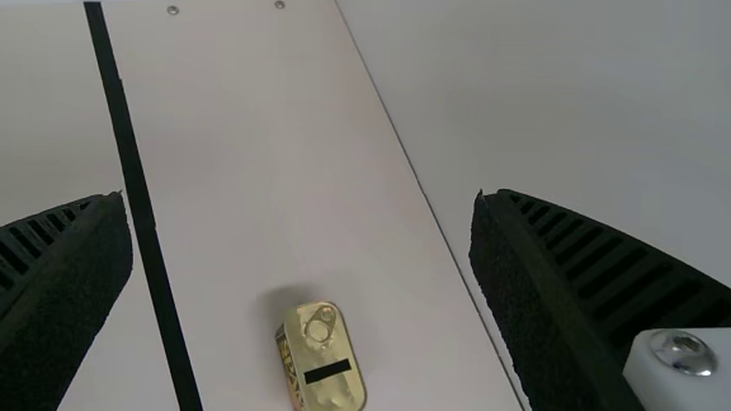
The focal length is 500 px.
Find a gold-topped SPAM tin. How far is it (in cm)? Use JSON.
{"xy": [326, 386], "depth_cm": 42.2}
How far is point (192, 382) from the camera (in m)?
0.433
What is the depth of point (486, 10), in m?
0.471
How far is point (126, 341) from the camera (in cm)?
43.2
